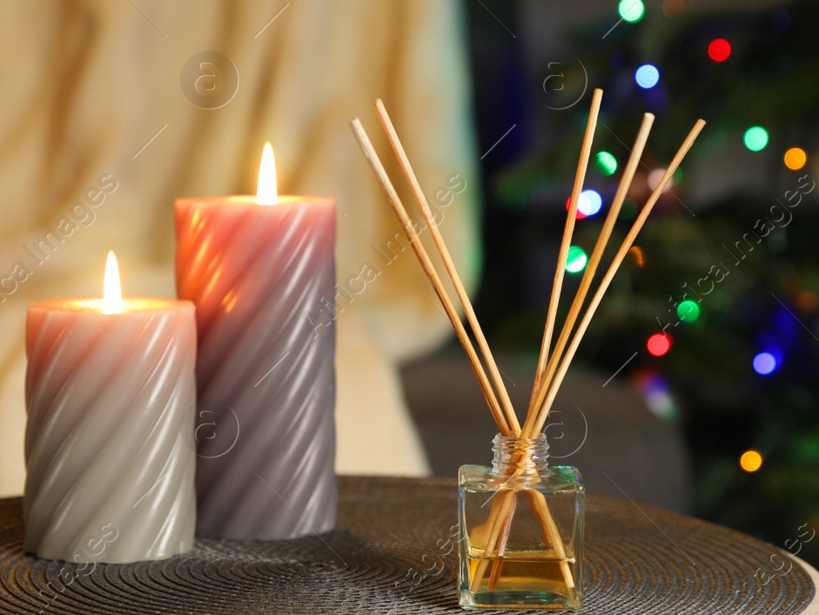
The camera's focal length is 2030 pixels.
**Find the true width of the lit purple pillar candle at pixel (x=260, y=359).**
5.9 cm.

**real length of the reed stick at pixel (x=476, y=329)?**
19.8 cm.

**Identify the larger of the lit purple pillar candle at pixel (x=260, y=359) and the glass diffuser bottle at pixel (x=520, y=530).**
The lit purple pillar candle.

